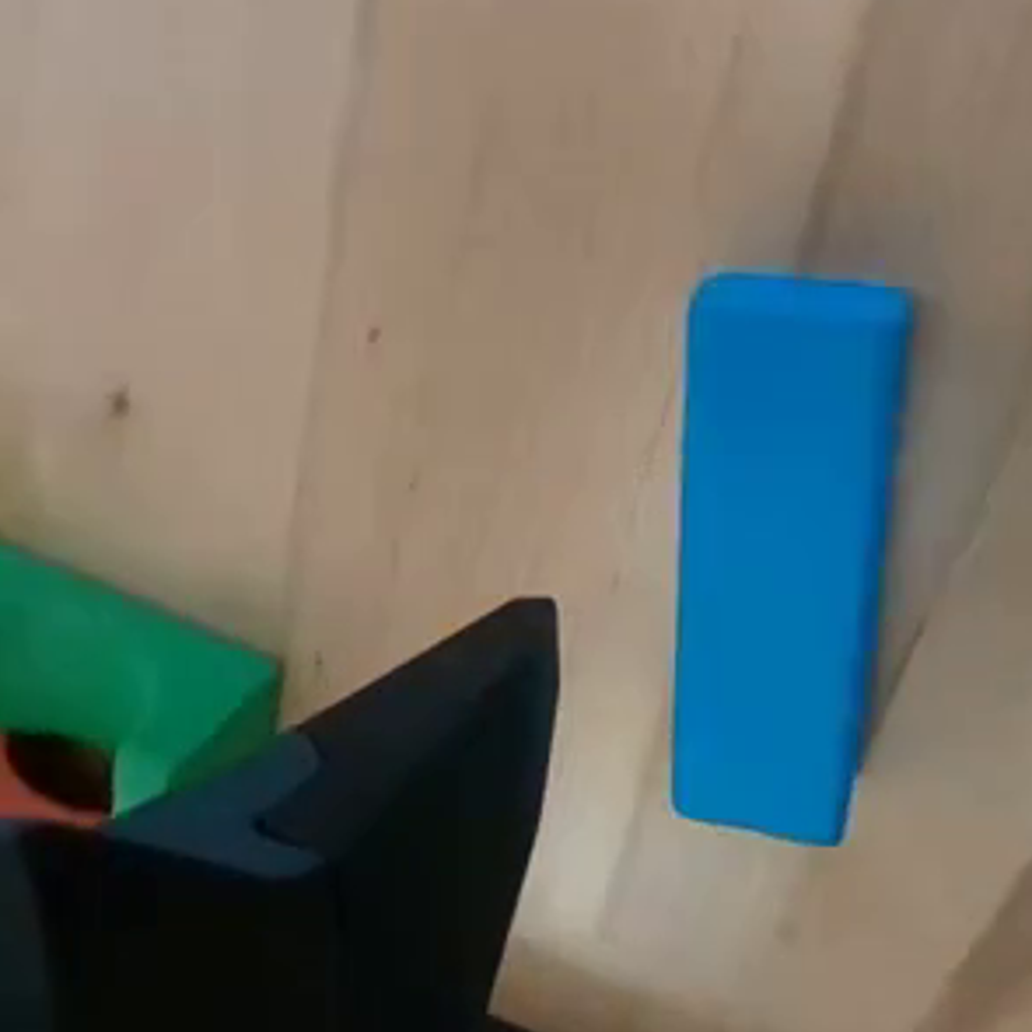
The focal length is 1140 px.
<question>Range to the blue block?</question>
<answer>roughly 0.129 m</answer>
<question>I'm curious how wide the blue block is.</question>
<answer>roughly 0.025 m</answer>
